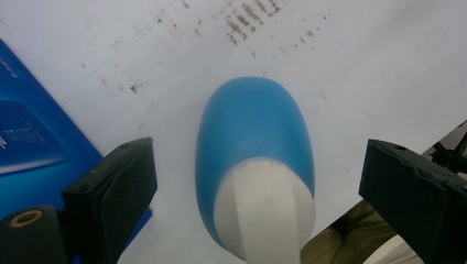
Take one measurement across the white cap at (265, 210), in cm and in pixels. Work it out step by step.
Actual span ≈ 3.1 cm
Edge pixels: (214, 210), (314, 210)
Span in pixels = 314 - 214 = 100 px
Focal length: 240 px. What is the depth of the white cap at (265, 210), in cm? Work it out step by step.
Distance = focal length × actual span / span in pixels = 240 × 3.1 / 100 = 7.4 cm
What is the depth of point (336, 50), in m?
0.254
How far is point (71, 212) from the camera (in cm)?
6.0
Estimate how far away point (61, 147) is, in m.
0.213
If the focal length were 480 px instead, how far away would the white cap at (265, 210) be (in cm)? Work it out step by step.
Distance = focal length × actual span / span in pixels = 480 × 3.1 / 100 = 14.9 cm
